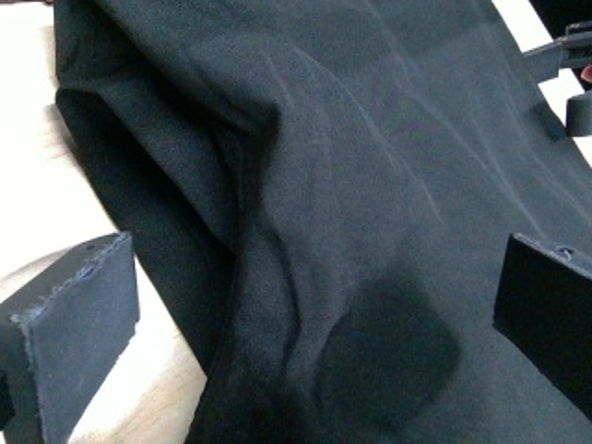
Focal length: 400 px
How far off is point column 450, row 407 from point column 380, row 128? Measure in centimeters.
8.6 cm.

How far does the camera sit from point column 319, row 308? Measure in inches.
3.2 in.

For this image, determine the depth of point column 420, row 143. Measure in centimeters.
14.7 cm.

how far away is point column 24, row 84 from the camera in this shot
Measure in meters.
0.101 m.

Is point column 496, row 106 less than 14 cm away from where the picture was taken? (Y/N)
N.

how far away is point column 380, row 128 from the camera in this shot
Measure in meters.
0.135 m.

